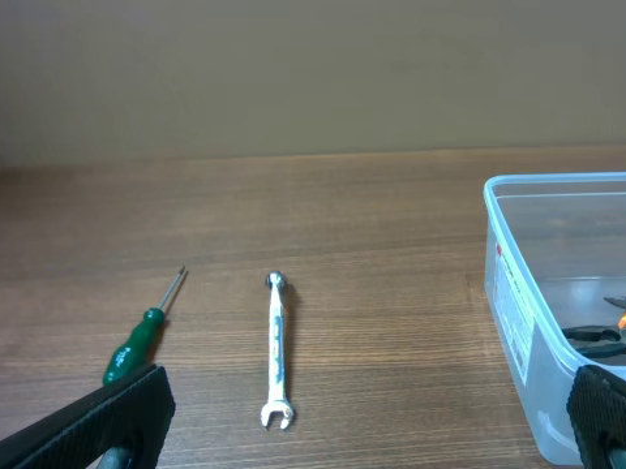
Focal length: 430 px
Counting objects from the left edge of the photo, would the green-handled screwdriver at 131,356 be counted before the wrench at 278,404? yes
Reading the scene left to right like a line of text, which comes first, the green-handled screwdriver at 131,356 or the wrench at 278,404? the green-handled screwdriver
